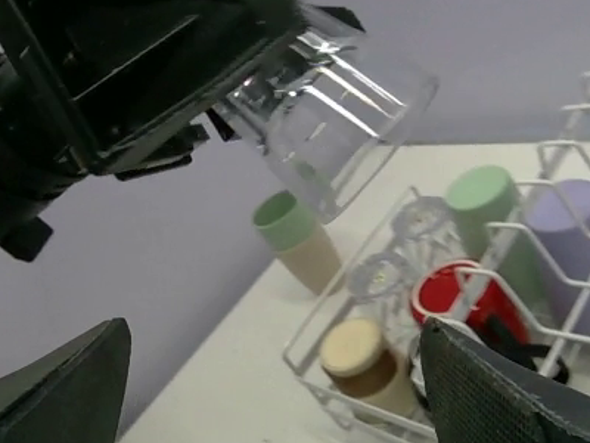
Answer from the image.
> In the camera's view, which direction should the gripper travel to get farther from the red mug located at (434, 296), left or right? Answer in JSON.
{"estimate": "left"}
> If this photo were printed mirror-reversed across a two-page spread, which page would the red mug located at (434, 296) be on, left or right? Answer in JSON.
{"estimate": "left"}
